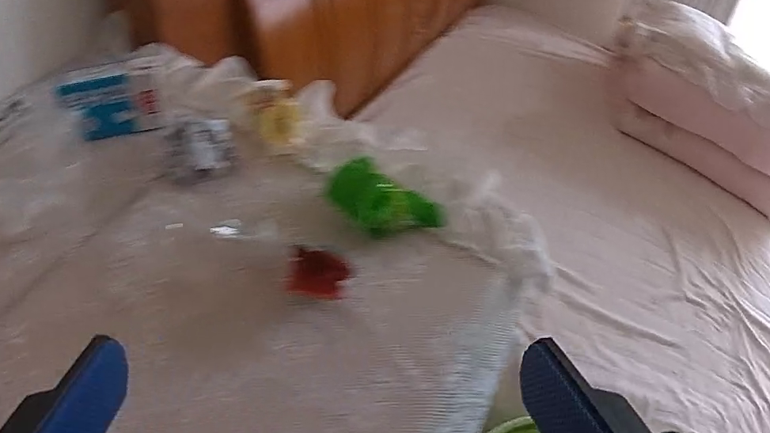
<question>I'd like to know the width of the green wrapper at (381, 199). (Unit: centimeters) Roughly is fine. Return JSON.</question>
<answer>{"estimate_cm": 5}</answer>
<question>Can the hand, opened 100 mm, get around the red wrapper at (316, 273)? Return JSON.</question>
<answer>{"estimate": true}</answer>
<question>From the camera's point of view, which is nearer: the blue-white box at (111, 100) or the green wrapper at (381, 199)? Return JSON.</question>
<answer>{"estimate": "green wrapper"}</answer>
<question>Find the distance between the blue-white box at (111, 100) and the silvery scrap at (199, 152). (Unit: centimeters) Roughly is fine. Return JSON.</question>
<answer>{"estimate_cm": 13}</answer>
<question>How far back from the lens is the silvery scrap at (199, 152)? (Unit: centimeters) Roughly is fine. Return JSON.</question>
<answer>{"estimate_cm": 39}</answer>
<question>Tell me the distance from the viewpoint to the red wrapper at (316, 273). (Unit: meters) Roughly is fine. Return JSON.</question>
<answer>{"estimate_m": 0.34}</answer>
